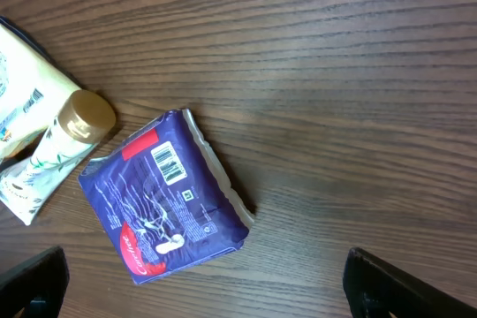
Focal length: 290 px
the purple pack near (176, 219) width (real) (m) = 0.125
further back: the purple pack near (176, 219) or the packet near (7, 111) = packet
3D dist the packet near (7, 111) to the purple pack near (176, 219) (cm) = 22.2
